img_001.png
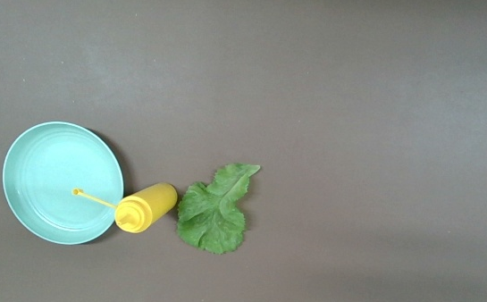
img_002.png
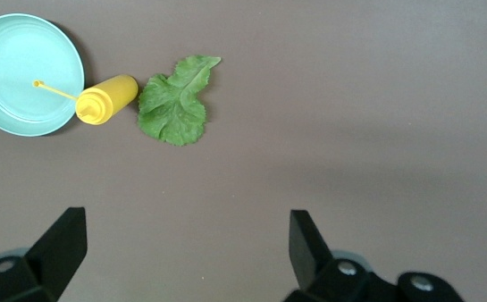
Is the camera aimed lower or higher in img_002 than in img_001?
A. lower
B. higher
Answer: A. lower
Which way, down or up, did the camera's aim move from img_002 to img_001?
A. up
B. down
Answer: A. up
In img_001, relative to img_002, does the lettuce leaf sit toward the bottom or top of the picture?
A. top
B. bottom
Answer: B. bottom
